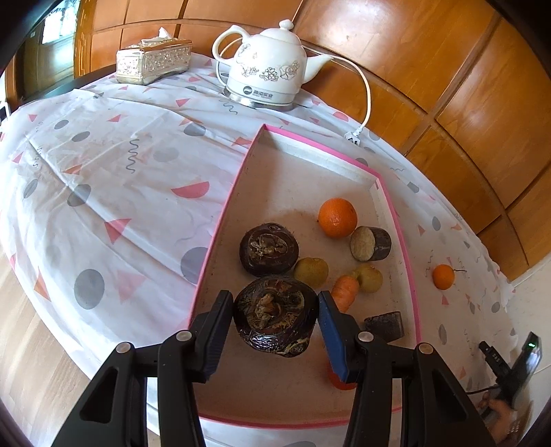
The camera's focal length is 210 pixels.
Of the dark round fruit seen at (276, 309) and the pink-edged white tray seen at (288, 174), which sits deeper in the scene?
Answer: pink-edged white tray
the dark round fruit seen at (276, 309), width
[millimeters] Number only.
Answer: 45
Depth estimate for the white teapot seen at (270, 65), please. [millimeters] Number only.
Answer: 275
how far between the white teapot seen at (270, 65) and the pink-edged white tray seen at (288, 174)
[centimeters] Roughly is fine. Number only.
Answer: 23
